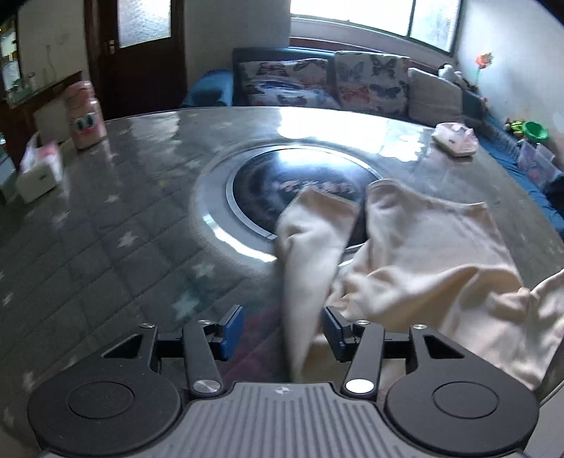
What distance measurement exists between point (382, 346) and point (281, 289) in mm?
158

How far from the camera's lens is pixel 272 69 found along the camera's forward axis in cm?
145.6

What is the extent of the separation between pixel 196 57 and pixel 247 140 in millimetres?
1696

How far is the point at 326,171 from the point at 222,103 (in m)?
0.943

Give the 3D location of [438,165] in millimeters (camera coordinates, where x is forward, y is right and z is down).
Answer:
(444, 312, -165)

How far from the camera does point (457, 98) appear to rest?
161.5 cm

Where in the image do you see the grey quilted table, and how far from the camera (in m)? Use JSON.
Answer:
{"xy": [106, 247], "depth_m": 0.251}

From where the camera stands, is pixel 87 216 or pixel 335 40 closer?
pixel 87 216

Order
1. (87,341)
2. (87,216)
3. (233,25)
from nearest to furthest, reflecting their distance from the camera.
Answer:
(87,341)
(87,216)
(233,25)

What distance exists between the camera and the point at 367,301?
0.686 feet

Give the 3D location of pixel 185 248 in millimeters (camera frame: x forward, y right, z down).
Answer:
(259, -101, 1)

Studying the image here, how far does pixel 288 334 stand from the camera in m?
0.199

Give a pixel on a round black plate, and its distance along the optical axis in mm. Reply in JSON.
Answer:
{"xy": [300, 183], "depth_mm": 354}

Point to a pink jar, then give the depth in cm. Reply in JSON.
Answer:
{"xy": [86, 120], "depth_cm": 38.3}

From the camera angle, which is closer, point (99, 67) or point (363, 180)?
point (363, 180)

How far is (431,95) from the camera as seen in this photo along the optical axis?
158.9 cm

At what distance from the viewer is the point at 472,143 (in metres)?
0.496

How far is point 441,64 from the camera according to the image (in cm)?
204.7

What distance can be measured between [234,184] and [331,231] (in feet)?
0.490

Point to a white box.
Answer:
[39, 169]

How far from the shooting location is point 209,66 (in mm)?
1540

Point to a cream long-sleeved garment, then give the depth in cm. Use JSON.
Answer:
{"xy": [423, 261], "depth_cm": 26.3}
